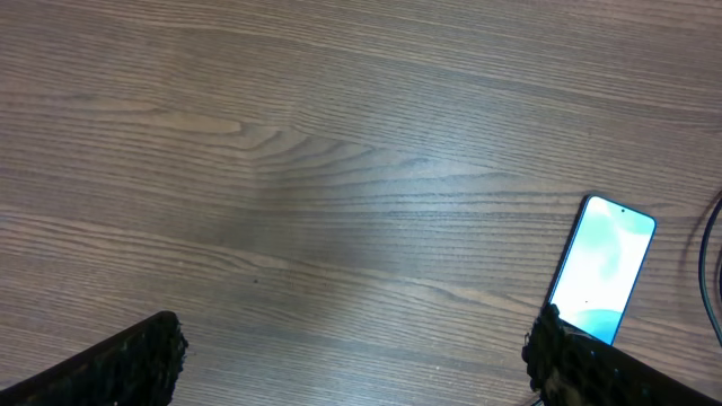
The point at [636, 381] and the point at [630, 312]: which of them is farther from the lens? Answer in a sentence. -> The more distant is the point at [630, 312].
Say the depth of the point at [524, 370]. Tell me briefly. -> Maybe 14.4 inches.
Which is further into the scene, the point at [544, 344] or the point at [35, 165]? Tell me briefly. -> the point at [35, 165]
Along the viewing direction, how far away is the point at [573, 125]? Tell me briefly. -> Depth: 14.6 inches.
